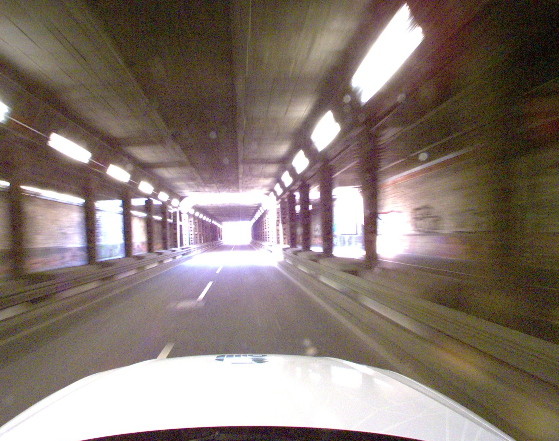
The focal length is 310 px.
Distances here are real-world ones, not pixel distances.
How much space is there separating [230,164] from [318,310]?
30.3 ft

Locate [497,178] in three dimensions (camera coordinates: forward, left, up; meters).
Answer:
(3.64, -2.22, 0.42)

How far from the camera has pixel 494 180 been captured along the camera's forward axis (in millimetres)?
3629

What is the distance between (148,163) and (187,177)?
3.72 m

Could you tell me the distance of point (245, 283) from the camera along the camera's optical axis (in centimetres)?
1011

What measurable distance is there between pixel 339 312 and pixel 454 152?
1095 cm

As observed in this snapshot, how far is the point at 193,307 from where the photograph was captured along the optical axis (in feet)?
22.0

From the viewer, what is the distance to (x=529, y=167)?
3691 millimetres

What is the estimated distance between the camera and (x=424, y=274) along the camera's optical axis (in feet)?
17.3

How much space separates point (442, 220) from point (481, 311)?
12.3 m

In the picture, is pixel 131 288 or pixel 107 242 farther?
pixel 107 242

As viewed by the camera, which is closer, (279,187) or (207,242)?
(279,187)

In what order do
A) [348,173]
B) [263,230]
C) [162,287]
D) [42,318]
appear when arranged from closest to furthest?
[42,318] < [162,287] < [348,173] < [263,230]

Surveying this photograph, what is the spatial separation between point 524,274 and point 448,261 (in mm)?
10194

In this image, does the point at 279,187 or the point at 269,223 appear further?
the point at 269,223

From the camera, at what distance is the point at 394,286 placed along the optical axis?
509 centimetres

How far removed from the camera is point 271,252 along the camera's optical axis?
24900mm

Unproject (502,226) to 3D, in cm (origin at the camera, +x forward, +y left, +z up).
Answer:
(362, -227, -7)

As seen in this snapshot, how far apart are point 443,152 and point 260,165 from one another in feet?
24.9

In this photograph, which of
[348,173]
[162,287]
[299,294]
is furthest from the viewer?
[348,173]

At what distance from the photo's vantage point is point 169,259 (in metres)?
18.3

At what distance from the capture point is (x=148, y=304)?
23.4 feet

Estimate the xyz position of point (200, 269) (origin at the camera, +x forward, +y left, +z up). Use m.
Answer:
(15.01, 3.98, -2.40)
